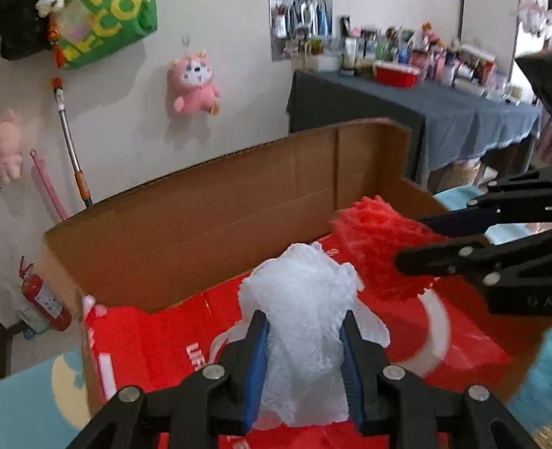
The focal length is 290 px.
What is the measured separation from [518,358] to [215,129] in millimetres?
1171

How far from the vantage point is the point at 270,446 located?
6.76 inches

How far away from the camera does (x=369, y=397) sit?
0.063m

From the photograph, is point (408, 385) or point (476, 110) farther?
point (476, 110)

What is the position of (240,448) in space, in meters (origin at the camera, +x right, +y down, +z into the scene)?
(-0.032, 0.172, 0.172)

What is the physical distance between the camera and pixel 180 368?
0.228 metres

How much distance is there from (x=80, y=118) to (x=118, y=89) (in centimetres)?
17.4

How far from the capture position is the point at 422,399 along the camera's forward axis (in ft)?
0.178

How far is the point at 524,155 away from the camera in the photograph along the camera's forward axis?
45.70 inches

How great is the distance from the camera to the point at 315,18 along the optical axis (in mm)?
986

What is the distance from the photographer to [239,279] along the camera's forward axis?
306 mm

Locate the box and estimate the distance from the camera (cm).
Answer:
[218, 221], 26.0 cm

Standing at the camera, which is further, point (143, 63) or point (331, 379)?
point (143, 63)

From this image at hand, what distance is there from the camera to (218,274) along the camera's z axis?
297 millimetres

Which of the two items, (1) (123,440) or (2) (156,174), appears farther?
(2) (156,174)

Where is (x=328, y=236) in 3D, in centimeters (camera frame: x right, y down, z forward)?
(6.4, 1.5, 34.3)

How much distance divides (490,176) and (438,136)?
3.867ft

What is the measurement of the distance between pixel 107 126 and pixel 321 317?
109.2cm
